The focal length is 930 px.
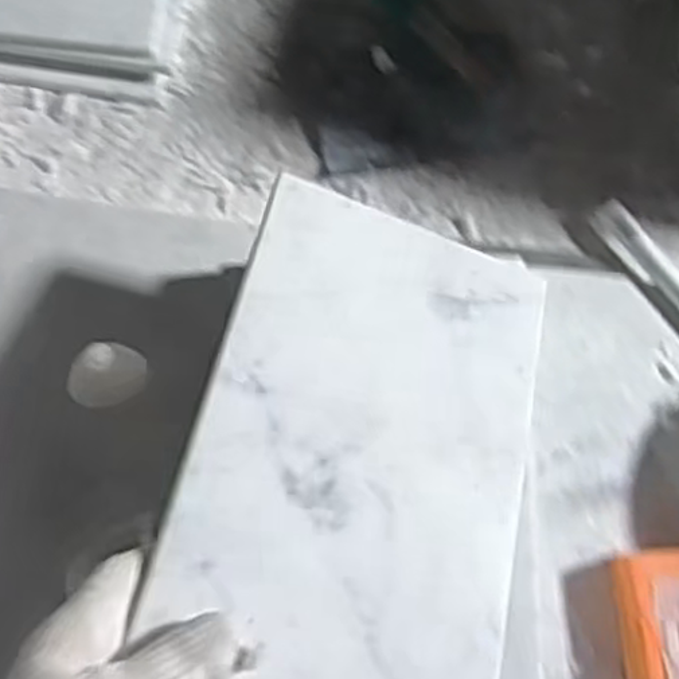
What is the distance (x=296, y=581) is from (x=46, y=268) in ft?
0.843

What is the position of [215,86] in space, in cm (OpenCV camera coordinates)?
(-8.2, -16.8, 60.4)

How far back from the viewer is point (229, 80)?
0.607m

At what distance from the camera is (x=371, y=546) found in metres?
0.415

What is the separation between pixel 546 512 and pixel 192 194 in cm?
28.1

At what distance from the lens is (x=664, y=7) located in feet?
2.191

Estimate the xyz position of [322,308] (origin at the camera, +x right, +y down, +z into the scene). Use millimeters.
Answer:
(-9, -15, 447)

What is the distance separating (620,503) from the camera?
568 mm

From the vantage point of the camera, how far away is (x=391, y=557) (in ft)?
1.367

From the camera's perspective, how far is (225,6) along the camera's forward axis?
618 mm

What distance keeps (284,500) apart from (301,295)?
3.83 inches

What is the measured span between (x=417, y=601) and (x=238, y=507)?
0.086 meters

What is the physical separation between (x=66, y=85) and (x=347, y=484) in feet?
1.097

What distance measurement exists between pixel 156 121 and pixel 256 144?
67mm

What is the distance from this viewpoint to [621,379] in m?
0.587

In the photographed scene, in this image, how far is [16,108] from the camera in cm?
57.8

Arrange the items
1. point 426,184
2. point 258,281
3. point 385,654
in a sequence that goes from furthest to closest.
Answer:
point 426,184 > point 258,281 > point 385,654

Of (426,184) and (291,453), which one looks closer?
(291,453)

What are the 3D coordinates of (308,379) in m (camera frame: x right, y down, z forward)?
(-0.015, 0.018, 0.431)

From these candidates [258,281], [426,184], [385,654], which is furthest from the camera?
[426,184]

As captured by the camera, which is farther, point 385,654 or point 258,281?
point 258,281

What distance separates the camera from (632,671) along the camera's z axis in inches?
21.10
